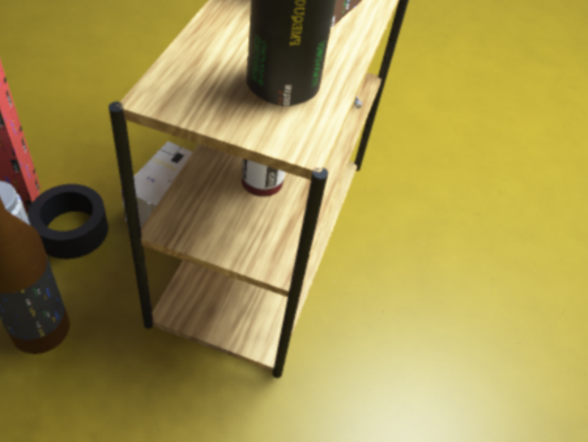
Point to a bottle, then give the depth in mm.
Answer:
[13,268], 629 mm

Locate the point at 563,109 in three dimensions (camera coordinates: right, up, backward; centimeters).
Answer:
(56.4, 23.4, -123.8)

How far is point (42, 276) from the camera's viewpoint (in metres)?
0.675

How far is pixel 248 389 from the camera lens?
2.540 feet

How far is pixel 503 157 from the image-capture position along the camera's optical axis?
1.121 metres

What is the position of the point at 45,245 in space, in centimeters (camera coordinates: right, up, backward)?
(-36.3, -3.5, -84.7)

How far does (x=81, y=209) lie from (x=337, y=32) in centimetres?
51.5

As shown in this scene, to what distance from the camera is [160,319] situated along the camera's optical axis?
2.650ft

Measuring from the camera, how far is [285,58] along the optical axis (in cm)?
49.3

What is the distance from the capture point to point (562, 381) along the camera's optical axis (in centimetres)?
83.6

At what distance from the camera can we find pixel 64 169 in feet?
3.204

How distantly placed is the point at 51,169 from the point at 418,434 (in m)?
0.704

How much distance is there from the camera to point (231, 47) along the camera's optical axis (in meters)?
0.589

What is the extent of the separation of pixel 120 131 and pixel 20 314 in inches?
11.90

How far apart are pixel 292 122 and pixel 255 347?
379mm

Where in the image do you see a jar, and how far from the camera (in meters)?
(293, 4), 0.455 meters
